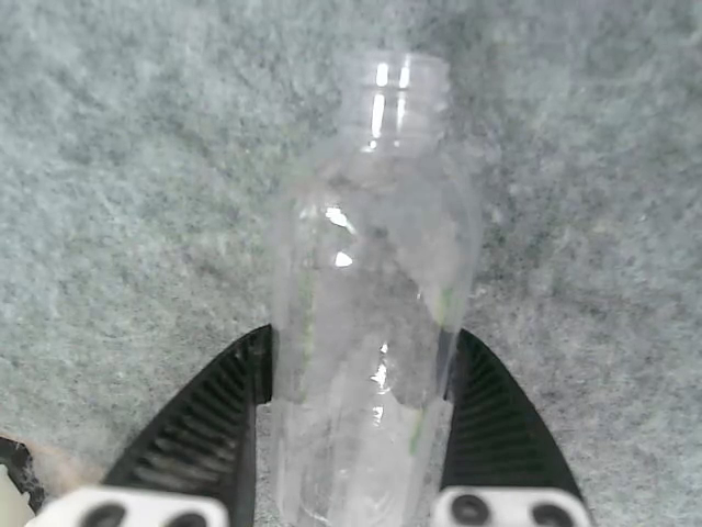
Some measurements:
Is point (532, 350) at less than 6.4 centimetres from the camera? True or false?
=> false
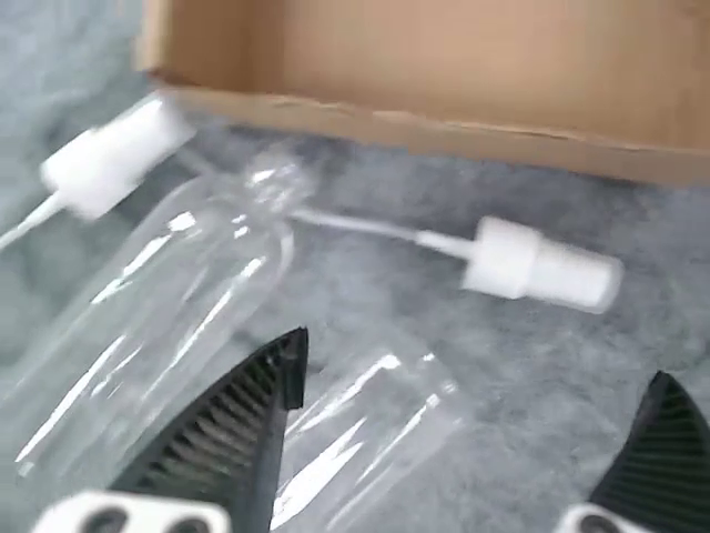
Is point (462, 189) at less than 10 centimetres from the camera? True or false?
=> false
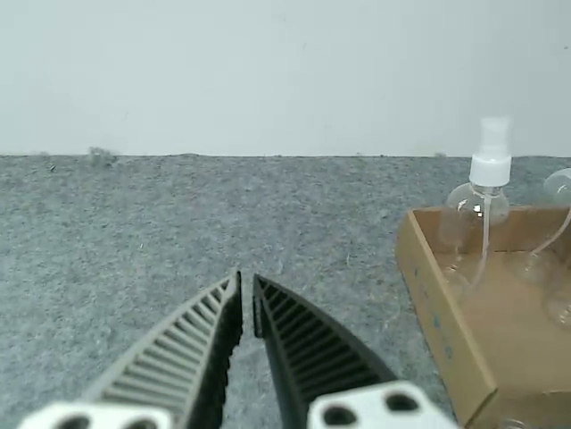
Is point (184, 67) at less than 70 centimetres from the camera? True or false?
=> true
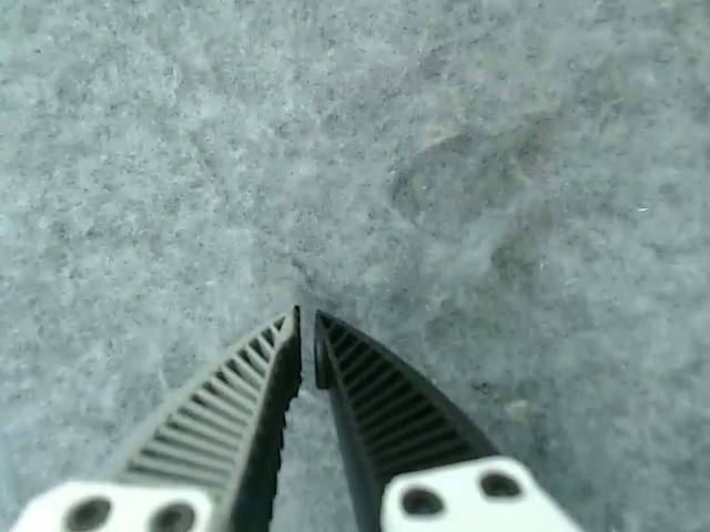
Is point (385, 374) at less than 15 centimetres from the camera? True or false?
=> true
